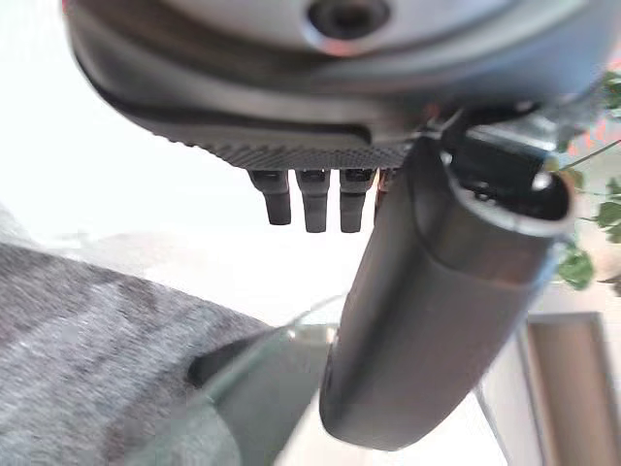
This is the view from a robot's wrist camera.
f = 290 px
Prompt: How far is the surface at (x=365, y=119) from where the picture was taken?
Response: Around 2.3 inches.

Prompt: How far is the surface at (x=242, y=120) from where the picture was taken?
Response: Around 2.5 inches.

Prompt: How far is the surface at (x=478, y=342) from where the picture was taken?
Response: Around 2.5 inches.

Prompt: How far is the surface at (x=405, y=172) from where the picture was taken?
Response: Around 2.4 inches.

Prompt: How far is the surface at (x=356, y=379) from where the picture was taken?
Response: Around 3.2 inches.

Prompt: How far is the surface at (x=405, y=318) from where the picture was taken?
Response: Around 2.5 inches.

